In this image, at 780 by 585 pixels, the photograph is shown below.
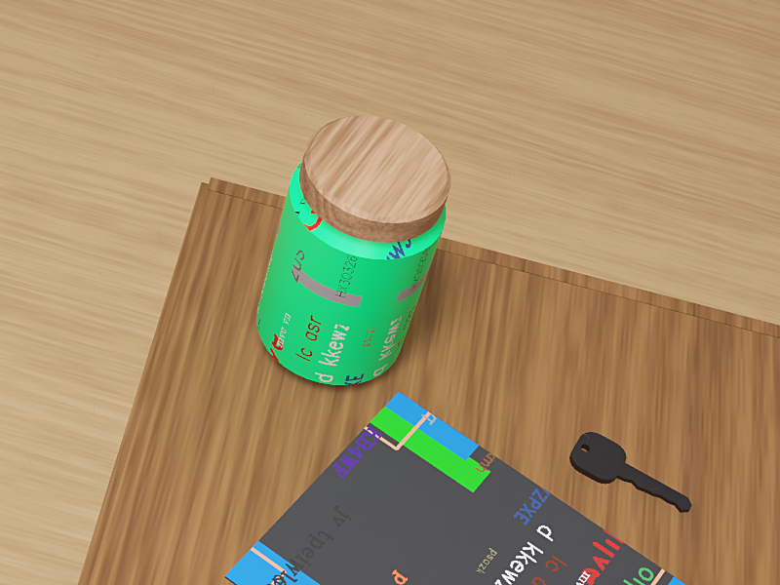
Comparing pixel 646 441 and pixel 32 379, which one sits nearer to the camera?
pixel 646 441

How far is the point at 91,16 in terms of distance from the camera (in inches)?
53.80

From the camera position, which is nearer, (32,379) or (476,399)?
(476,399)

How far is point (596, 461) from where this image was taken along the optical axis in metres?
0.774

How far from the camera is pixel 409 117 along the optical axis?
4.496 ft

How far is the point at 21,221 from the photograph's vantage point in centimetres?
121.6

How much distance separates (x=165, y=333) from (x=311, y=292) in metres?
0.078

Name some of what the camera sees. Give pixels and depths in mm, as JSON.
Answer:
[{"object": "jar", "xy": [353, 250], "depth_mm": 708}]

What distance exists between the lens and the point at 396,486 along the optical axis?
725 millimetres

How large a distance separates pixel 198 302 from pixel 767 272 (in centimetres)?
66.3

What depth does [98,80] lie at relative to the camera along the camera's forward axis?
1323 mm

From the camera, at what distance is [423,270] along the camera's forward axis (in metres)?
0.734

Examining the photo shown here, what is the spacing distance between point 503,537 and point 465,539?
16 mm

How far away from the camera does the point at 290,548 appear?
694 mm

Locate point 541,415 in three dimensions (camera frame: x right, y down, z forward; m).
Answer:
(0.065, 0.053, 0.788)

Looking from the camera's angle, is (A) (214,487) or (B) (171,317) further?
(B) (171,317)

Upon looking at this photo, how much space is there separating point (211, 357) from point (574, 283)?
18.0 centimetres

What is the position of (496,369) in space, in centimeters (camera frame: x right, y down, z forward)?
(4.7, 3.3, 80.0)
